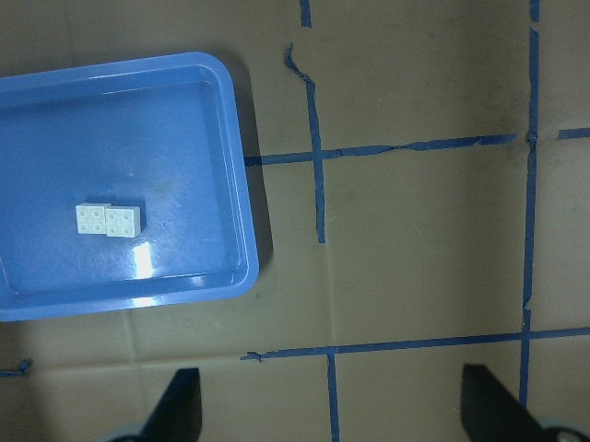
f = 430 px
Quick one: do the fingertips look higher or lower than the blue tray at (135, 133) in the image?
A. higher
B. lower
B

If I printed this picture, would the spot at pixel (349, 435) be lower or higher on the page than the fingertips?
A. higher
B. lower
B

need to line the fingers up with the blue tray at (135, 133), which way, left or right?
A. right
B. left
B

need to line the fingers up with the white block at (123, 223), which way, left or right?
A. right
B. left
B

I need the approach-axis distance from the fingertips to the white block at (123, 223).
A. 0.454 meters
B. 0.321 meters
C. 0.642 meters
B

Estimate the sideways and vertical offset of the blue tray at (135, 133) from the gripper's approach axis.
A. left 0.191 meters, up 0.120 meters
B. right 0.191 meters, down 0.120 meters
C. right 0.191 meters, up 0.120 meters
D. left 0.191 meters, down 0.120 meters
A

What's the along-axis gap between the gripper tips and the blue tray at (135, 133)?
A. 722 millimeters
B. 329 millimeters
B

